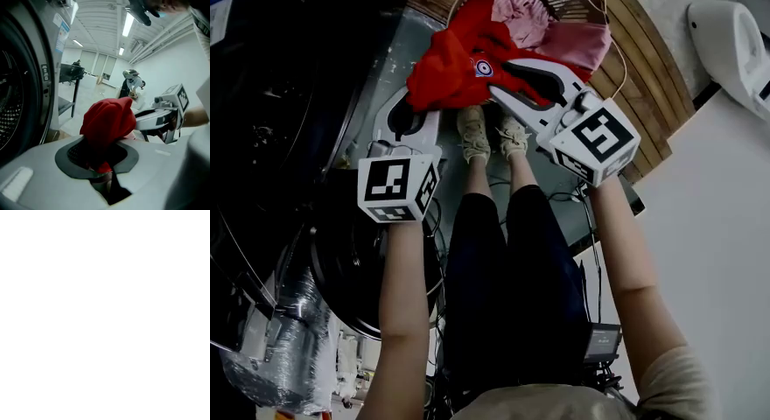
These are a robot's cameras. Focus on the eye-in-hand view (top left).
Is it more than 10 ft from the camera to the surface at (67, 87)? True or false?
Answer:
false
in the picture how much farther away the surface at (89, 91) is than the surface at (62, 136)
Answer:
~6.7 ft
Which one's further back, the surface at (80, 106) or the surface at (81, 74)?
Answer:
the surface at (80, 106)
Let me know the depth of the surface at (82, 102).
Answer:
~5.3 ft
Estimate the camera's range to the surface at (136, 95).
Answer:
~7.0 ft
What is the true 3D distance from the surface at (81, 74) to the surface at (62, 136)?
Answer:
~2.3 ft
